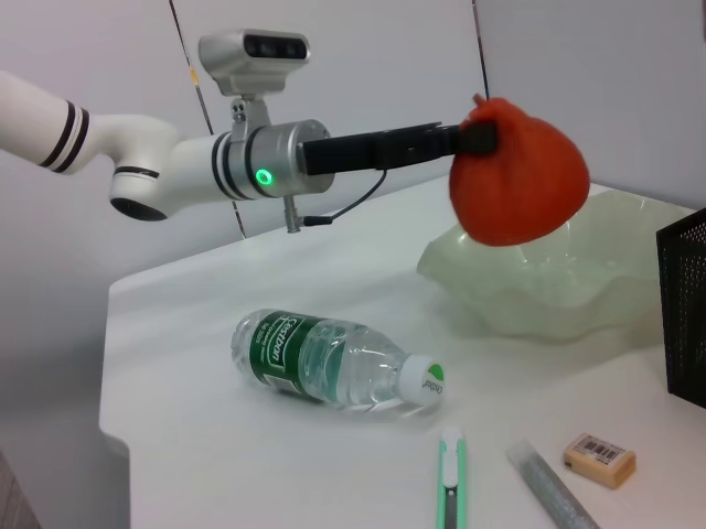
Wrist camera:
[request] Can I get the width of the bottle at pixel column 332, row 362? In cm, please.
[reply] I'd put it at 6.2 centimeters.
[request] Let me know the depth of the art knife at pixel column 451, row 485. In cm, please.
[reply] That's 37.3 centimeters.
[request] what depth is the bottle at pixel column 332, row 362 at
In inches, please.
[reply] I'd estimate 18.4 inches.
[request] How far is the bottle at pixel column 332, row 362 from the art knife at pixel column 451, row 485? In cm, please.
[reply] Straight line: 13.0 centimeters.
